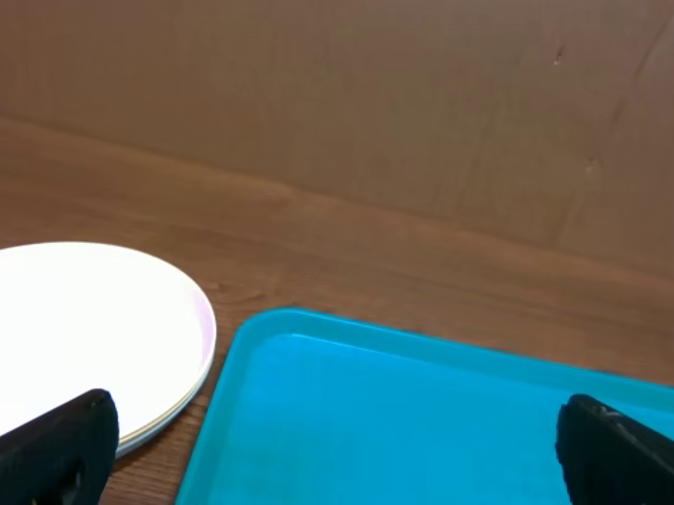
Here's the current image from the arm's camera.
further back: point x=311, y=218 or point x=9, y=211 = point x=311, y=218
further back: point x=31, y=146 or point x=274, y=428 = point x=31, y=146
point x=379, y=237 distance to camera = 53.0 cm
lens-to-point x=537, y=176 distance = 59.5 cm
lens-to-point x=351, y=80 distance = 55.0 cm
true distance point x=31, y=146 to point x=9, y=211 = 16.0 cm
